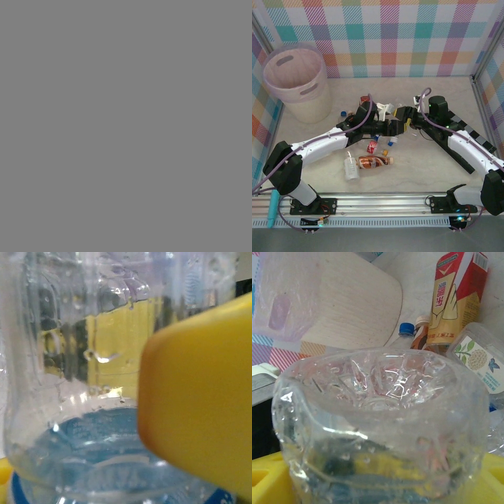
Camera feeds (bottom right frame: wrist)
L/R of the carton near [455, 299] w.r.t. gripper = right
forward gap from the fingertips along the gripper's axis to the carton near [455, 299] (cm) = 24
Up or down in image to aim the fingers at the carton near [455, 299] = up
